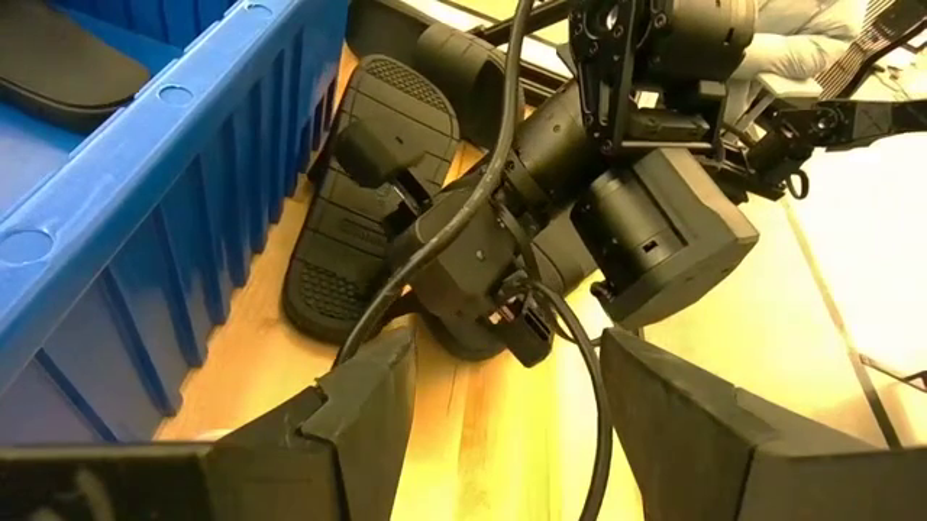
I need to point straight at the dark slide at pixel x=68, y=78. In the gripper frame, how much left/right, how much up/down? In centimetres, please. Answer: left 31.3 cm, up 6.8 cm
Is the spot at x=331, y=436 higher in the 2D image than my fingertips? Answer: no
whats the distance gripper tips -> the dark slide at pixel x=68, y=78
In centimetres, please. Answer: 42.6 cm
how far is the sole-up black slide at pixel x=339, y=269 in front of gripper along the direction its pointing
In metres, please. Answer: 0.204 m
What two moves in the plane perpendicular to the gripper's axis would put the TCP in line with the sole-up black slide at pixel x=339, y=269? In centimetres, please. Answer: left 9.9 cm, down 5.8 cm
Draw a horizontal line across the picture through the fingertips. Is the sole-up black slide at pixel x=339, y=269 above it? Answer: yes
